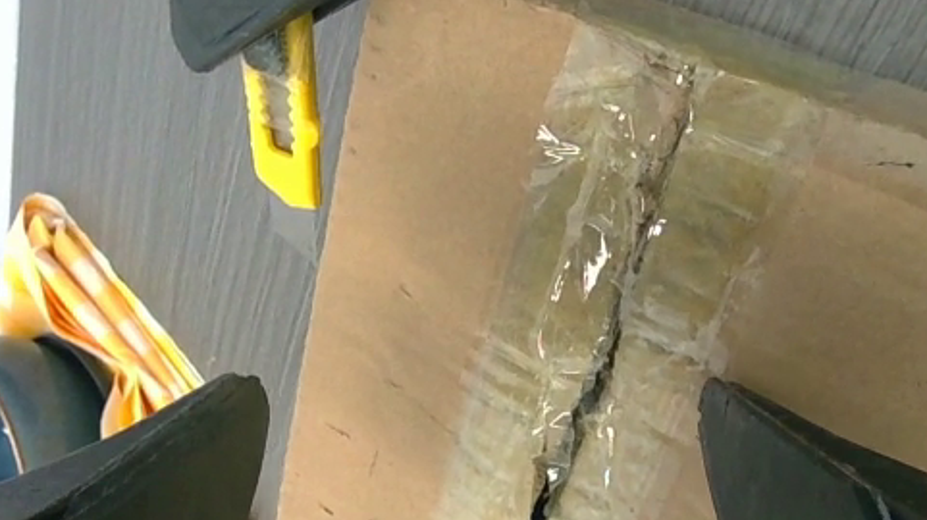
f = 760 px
Q: Turned upside down by a half turn, would the image show the tape at column 604, row 239 in its right half?
A: No
Q: Gust hitting the tape at column 604, row 239 on its outward-facing side: would it move right or left in the photo?
A: Left
